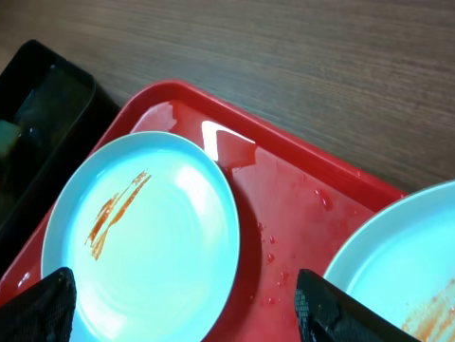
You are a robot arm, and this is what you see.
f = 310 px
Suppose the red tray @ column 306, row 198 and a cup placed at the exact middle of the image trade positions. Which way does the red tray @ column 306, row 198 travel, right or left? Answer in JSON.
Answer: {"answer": "left"}
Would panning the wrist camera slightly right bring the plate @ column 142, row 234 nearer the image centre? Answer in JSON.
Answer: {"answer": "no"}
